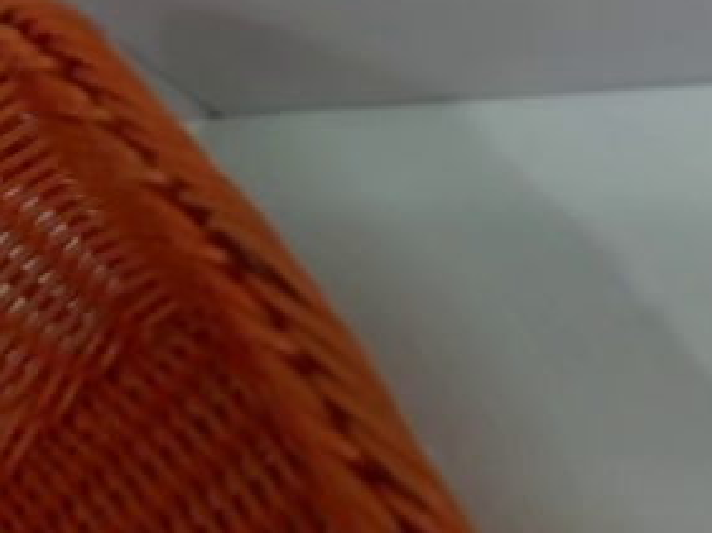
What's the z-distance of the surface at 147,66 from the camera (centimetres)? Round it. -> 38
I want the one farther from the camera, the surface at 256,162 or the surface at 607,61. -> surface at 256,162
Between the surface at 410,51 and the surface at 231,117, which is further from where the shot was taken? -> surface at 231,117
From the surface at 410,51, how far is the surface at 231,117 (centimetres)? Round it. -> 7
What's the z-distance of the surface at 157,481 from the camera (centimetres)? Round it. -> 36
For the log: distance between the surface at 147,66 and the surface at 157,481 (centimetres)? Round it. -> 10
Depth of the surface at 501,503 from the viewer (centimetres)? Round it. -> 31
